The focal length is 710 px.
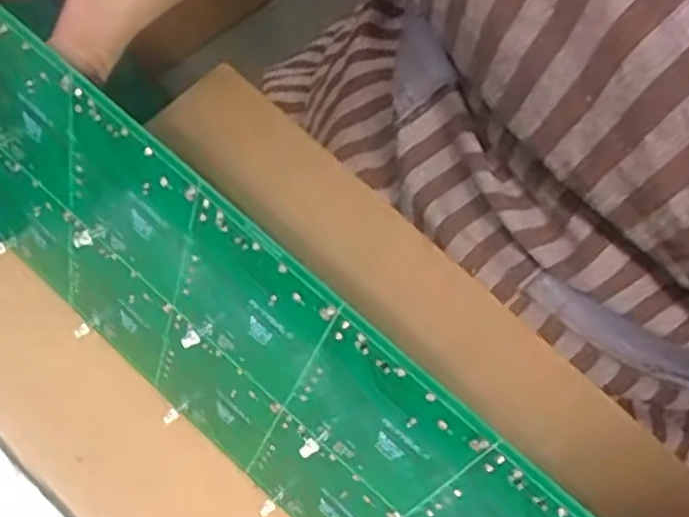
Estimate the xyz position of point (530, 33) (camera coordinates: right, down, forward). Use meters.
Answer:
(0.052, -0.062, 0.221)

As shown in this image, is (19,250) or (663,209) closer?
(663,209)

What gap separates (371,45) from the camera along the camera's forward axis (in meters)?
0.382

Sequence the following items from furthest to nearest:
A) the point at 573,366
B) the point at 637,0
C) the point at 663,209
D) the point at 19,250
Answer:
1. the point at 573,366
2. the point at 19,250
3. the point at 663,209
4. the point at 637,0

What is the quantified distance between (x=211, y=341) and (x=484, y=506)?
9.0 cm

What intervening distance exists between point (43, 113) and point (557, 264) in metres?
0.191

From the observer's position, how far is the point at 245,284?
184 millimetres

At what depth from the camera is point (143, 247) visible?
0.674 feet

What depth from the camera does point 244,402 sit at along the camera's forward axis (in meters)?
0.216

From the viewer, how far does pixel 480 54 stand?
0.246 metres

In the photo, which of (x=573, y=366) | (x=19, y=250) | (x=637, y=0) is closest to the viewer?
(x=637, y=0)

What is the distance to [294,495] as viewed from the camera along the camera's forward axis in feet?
0.748

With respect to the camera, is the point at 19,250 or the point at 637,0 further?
the point at 19,250

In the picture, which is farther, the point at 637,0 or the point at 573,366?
the point at 573,366

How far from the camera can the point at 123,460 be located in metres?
0.239

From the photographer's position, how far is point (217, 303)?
0.196 m

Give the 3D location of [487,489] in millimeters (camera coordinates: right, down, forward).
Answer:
(33, 55, 165)

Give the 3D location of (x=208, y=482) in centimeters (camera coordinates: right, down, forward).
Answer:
(-4.9, 8.0, 24.1)

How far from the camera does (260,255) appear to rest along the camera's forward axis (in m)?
0.173

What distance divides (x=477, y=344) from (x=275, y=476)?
0.100 m

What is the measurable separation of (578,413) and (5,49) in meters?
0.228

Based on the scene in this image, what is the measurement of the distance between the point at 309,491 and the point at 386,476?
4.1 cm

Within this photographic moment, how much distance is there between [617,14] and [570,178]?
0.058 m
